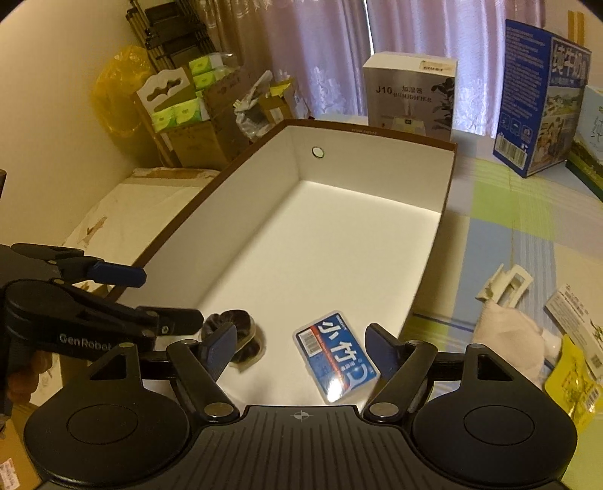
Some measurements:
From the lens, the spot at pixel (518, 284) is about twenty-five centimetres away.
The actual distance between the spot at pixel (77, 140) and the spot at pixel (72, 152) is close to seven centimetres.
Seen from the camera, the spot at pixel (398, 294) lies at a depth of thirty centimetres.
